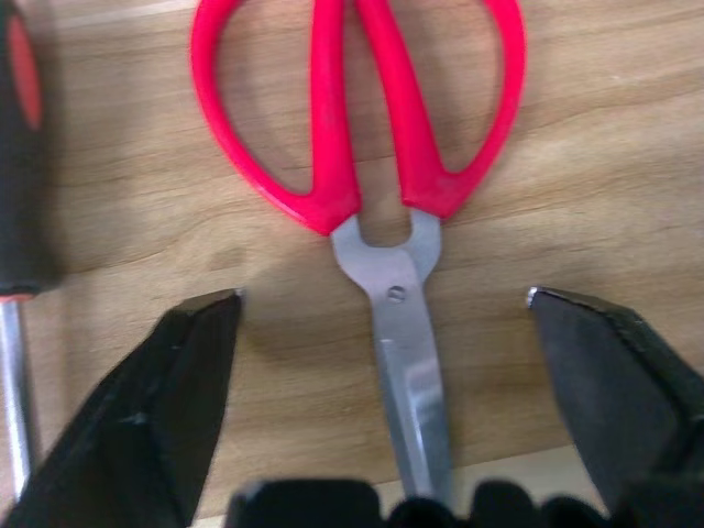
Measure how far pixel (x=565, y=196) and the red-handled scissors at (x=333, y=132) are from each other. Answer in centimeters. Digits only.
6.3

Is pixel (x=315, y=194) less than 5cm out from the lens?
No

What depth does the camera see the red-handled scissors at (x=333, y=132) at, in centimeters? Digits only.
10.7

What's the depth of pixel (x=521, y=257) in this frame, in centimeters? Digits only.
11.0

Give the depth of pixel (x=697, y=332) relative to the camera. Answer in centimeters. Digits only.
10.7

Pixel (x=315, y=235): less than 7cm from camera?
No

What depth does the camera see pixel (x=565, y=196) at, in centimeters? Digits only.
11.3

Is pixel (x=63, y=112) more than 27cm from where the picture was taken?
No

